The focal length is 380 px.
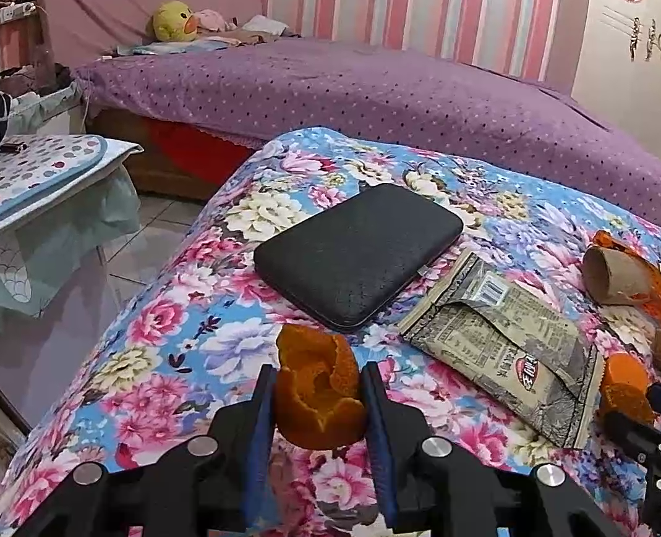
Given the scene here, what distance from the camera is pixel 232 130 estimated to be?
3.243ft

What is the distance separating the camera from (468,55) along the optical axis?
2.358 m

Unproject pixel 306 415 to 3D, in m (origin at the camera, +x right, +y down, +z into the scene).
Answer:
(-0.006, 0.040, 0.098)

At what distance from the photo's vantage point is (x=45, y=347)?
0.477 m

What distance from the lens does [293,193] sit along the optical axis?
0.305m

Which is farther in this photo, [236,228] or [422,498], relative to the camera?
[236,228]

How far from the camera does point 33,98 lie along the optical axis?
2.639ft

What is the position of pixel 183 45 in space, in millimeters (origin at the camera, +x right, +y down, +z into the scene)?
(-600, -940, 1317)

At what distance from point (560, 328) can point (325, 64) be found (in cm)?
116.0

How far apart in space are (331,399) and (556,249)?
28.0 cm

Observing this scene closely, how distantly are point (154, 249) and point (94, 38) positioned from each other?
95.3 cm

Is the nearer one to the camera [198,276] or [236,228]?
[198,276]

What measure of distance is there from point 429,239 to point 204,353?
166mm

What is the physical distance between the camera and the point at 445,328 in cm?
19.5

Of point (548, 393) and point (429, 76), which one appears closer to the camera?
point (548, 393)

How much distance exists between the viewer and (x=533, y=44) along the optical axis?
2.161 metres

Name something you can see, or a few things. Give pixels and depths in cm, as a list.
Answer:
- floral bedspread (170, 346): 17.6 cm
- orange peel (316, 396): 10.4 cm
- purple bed (380, 93): 88.9 cm

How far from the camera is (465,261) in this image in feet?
0.802
